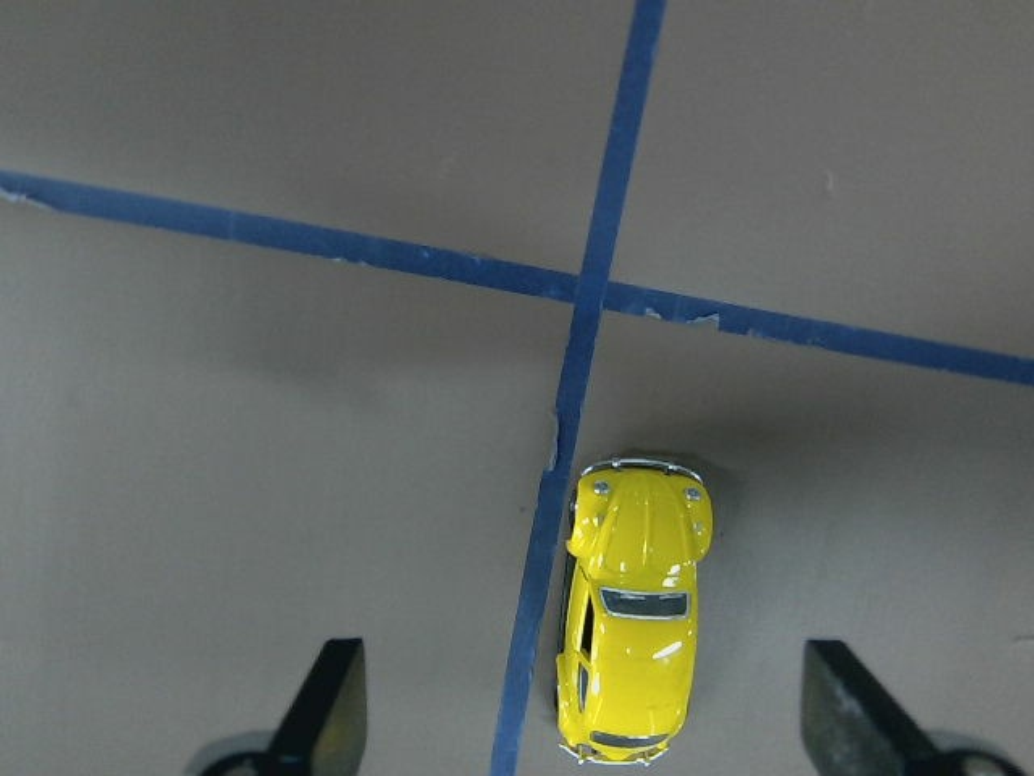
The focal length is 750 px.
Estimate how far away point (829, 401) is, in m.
0.26
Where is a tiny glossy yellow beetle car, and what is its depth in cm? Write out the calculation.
Pixel: (640, 510)
Edge pixels: (563, 605), (696, 617)
Apparent size = √((696 − 563)² + (617 − 605)²) = 134 px
Actual size ≈ 4.5 cm
Distance from the camera = focal length × actual size / apparent size = 750 × 4.5 / 134 = 25.2 cm
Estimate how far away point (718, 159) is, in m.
0.25
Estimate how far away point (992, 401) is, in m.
0.27
